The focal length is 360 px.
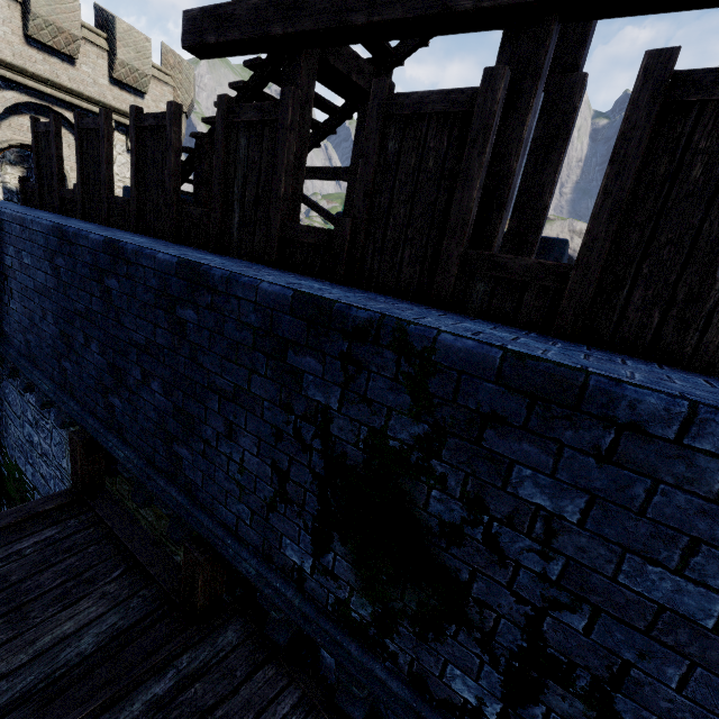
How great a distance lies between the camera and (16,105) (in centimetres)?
1181

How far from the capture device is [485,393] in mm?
1934

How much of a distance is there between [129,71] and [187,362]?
1607 cm

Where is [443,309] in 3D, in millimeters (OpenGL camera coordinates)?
(687, 410, -2951)

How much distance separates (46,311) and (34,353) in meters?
1.15

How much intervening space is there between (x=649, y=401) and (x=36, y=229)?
23.7 feet

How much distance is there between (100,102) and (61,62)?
1399mm

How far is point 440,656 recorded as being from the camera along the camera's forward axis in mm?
2352

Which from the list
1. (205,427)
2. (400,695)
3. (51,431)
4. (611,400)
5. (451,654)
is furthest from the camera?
(51,431)

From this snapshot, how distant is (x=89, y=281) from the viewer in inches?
176

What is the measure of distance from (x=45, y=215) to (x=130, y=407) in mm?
4192

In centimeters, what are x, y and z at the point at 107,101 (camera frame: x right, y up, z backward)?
(-931, 952, -1327)

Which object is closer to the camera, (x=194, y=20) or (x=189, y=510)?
(x=189, y=510)

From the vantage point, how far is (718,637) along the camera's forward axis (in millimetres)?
1536

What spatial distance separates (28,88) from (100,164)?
1022 cm

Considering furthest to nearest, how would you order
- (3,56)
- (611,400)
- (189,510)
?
(3,56), (189,510), (611,400)

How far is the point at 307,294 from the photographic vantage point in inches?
101

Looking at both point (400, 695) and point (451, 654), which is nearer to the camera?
point (451, 654)

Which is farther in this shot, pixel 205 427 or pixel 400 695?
pixel 205 427

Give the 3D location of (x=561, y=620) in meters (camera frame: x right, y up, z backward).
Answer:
(1.06, -1.37, -1.89)

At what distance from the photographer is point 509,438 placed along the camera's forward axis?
6.23ft

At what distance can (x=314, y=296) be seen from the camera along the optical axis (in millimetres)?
2543

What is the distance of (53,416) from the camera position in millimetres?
7555
